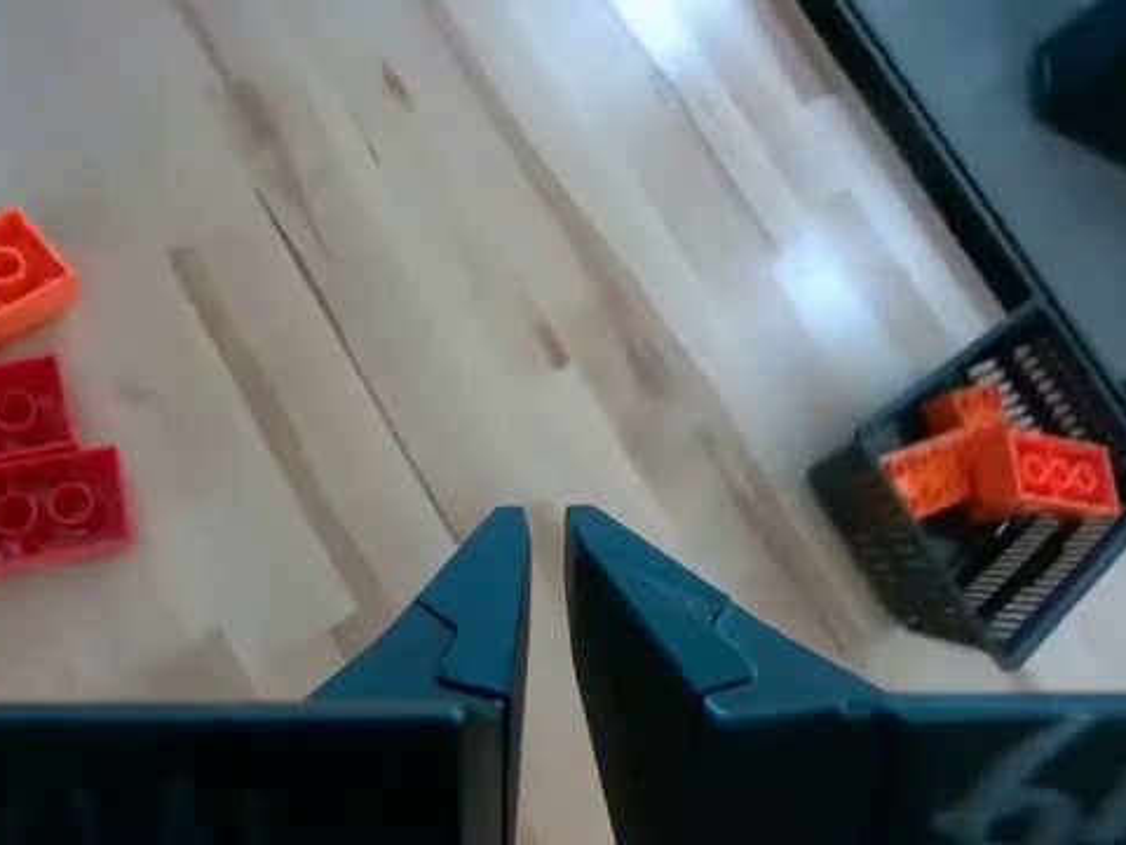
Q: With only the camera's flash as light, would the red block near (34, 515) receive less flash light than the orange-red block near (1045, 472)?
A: no
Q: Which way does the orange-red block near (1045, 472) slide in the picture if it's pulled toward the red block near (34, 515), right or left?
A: left
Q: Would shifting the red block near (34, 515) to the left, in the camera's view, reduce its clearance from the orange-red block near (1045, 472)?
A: no
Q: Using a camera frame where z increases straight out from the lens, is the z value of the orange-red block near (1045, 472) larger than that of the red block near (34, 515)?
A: yes
